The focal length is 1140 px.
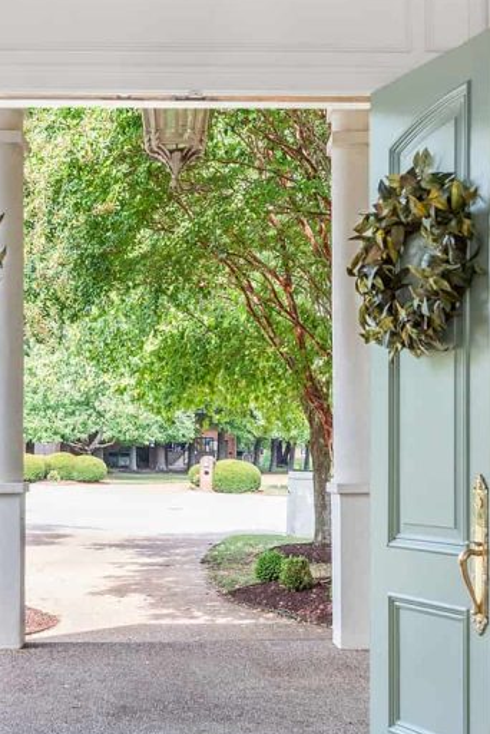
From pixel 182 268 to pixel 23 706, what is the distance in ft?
14.4

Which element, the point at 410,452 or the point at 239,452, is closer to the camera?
the point at 410,452

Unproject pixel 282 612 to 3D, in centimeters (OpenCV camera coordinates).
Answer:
(28, 182, 846)

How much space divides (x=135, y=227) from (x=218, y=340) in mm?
1231

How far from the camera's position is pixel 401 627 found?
161 inches

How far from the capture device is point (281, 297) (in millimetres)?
9011

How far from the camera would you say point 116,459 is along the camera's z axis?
69.9 ft

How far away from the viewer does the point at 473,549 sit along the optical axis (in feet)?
11.8

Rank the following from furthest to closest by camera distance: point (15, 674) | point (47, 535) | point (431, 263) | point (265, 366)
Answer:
point (47, 535) > point (265, 366) > point (15, 674) > point (431, 263)

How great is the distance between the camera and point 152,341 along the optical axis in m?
9.47

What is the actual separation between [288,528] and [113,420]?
503 centimetres

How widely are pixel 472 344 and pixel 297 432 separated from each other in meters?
7.27

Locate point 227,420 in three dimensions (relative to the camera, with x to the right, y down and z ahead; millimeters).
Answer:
(-233, 681, 14376)

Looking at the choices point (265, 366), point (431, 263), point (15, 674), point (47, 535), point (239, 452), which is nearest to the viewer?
point (431, 263)

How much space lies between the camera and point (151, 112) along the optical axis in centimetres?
698

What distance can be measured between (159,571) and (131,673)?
4.42 m

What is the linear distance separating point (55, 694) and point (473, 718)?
103 inches

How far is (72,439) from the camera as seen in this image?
1757 cm

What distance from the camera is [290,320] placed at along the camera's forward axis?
9.10 m

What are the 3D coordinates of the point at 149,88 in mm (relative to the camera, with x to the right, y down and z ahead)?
(-365, -1058, 4368)

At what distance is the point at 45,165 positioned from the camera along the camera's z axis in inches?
373

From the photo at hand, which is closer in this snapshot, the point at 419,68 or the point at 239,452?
the point at 419,68

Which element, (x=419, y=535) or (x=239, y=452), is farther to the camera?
(x=239, y=452)
